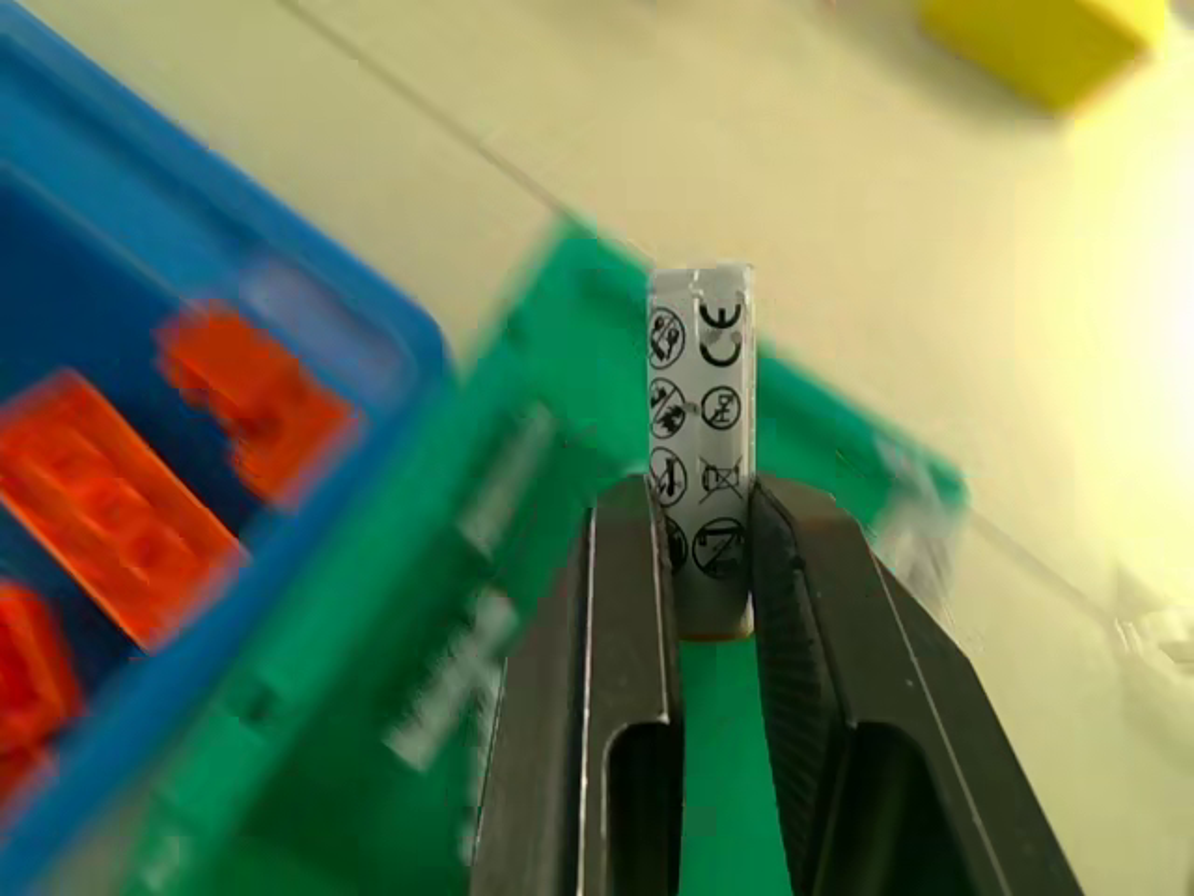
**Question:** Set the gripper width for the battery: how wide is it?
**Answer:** around 1.3cm

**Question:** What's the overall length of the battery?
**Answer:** around 4.6cm

